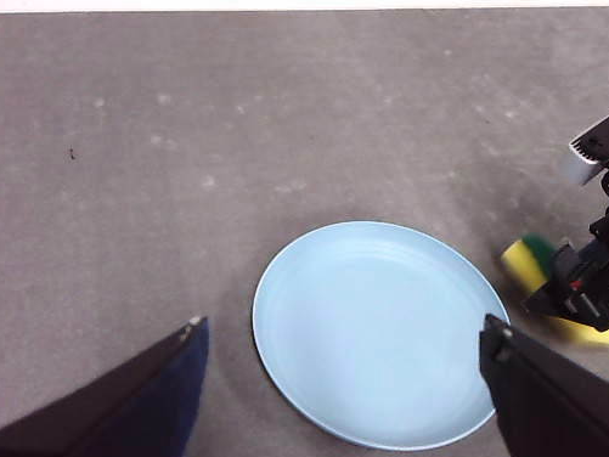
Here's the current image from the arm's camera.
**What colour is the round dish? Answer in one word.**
Blue

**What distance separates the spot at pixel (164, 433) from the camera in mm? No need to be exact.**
roughly 108 mm

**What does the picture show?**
A round, shallow dish lies on a flat surface between dark gripper fingers, with a yellow and green object and a black mechanical device at the right edge.

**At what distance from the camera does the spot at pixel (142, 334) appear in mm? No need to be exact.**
roughly 418 mm

